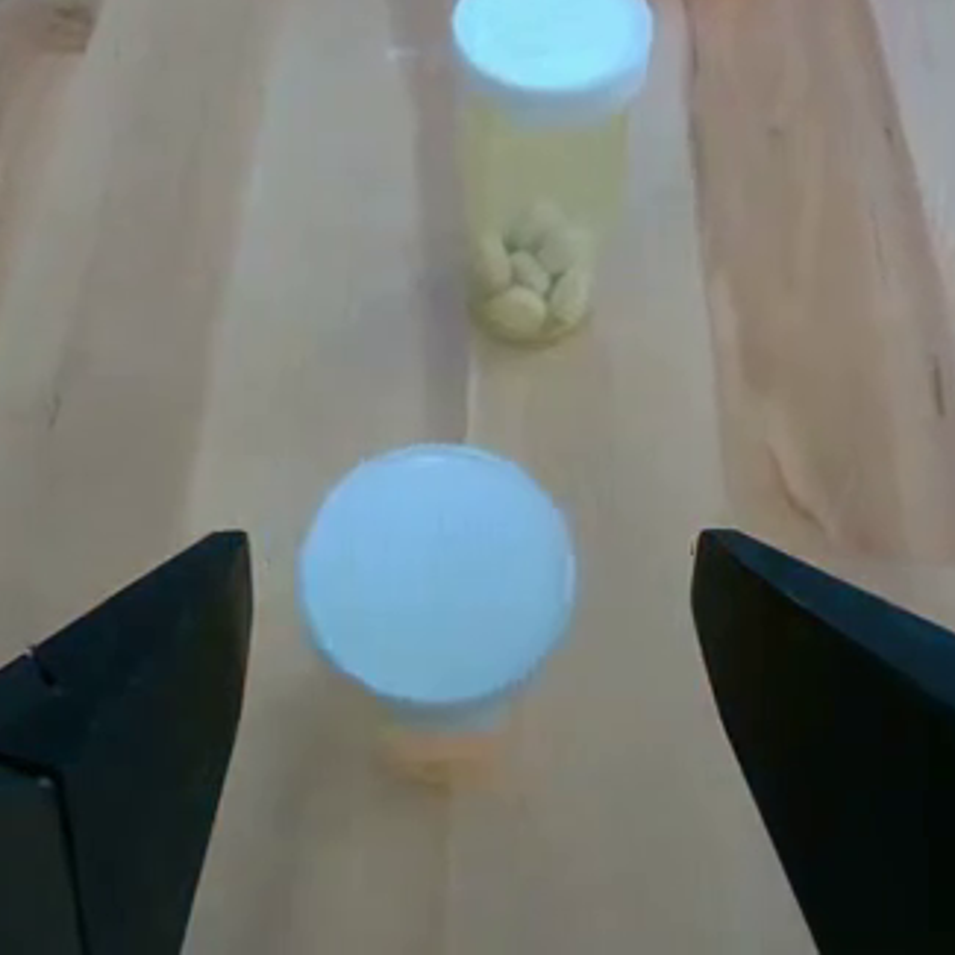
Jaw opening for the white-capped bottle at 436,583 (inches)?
It's about 1.1 in across.
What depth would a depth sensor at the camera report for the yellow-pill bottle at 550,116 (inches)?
That's 5.1 in.
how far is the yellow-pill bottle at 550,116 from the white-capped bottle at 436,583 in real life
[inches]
Around 2.7 in, point to point.
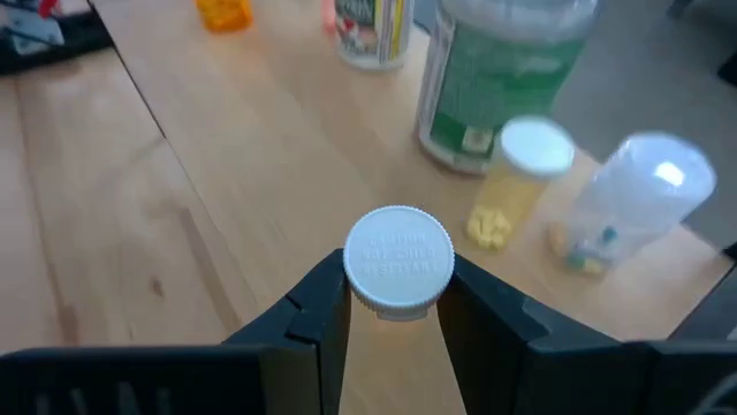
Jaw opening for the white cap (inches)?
It's about 1.0 in across.
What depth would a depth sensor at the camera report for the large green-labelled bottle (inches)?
That's 5.8 in.
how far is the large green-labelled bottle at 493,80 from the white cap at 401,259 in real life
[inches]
Around 3.8 in, point to point.
